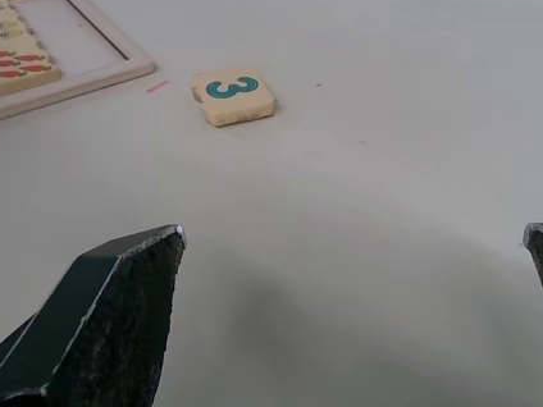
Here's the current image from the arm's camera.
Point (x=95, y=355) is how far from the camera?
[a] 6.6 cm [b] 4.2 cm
[a]
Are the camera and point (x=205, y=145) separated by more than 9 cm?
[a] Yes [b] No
[a]
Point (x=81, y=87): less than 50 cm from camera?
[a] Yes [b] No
[a]
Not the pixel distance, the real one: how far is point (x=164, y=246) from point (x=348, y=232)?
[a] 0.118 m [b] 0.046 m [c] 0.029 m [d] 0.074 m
[d]
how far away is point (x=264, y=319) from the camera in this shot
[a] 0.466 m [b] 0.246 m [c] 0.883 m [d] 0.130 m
[d]
